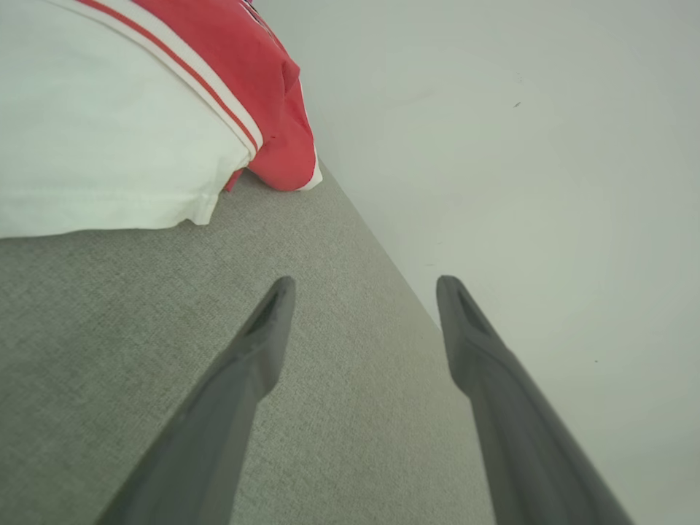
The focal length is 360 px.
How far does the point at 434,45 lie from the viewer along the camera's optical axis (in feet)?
1.637

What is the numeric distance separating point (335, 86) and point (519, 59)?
0.265 m

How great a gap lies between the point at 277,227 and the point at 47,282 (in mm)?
149

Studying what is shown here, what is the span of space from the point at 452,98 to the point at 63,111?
1.664 ft

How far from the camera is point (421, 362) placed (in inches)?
15.07

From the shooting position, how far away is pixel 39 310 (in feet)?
0.432

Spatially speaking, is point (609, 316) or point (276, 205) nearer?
point (276, 205)

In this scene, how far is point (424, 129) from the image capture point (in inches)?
21.78

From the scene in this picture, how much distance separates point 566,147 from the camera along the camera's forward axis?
21.15 inches

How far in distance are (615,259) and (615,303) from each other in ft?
0.331

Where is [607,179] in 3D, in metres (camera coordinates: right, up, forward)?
(0.416, 0.135, 0.550)

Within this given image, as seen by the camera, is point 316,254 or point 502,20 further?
point 502,20

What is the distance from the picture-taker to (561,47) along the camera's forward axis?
477 millimetres

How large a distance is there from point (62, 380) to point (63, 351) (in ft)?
0.036

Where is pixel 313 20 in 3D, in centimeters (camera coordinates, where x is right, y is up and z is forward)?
(-5.0, 34.1, 50.3)

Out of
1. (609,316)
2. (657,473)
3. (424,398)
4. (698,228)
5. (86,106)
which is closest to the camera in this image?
(86,106)

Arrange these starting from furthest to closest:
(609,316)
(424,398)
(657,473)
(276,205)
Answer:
(657,473) > (609,316) > (424,398) > (276,205)

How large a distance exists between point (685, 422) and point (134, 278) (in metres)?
1.174

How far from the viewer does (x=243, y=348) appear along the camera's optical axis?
79mm

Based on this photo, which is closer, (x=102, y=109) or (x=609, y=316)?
(x=102, y=109)

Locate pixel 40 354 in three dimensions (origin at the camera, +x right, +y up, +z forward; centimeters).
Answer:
(-11.3, -3.3, 12.7)

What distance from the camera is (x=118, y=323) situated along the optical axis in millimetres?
152

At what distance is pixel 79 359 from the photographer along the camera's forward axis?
13.5cm
